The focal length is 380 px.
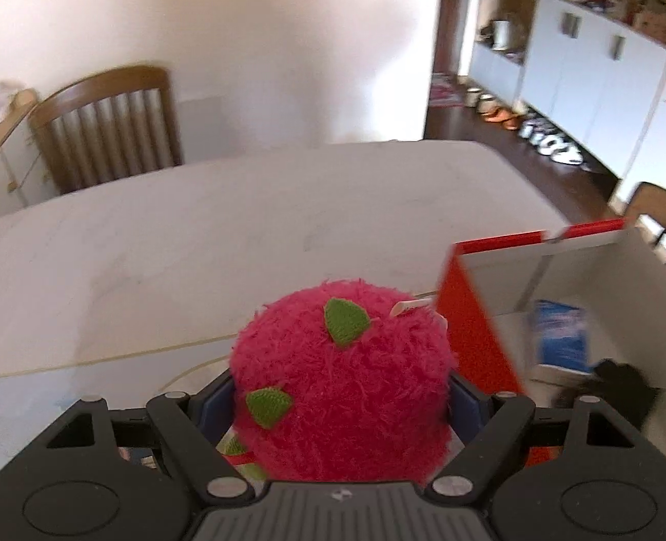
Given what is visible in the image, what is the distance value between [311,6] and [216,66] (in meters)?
0.33

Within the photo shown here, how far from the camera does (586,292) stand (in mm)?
358

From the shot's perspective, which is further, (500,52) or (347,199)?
(500,52)

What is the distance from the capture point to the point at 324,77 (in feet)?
3.72

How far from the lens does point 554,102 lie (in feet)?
6.37

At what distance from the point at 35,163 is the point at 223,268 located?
0.94 metres

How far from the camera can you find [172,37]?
2.919ft

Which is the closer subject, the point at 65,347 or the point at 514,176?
the point at 65,347

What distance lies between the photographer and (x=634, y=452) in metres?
0.06

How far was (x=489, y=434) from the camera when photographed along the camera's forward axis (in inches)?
2.96

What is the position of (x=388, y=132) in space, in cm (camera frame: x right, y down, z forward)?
(20.2, -51.5, 135.6)

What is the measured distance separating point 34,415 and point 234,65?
106.6 cm

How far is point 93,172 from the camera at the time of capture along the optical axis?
3.402ft

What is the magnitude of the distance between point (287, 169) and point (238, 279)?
195 millimetres

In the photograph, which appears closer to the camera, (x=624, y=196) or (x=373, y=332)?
(x=373, y=332)

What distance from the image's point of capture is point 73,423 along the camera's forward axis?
75 mm

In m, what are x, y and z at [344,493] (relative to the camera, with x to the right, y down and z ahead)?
(0.002, 0.038, 0.058)

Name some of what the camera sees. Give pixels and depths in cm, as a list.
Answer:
- white table [190, 248]: 40.7 cm
- wooden chair [108, 130]: 96.7 cm
- fuzzy pink plush ball [339, 381]: 10.6 cm
- red-and-white cardboard box [642, 289]: 28.2 cm
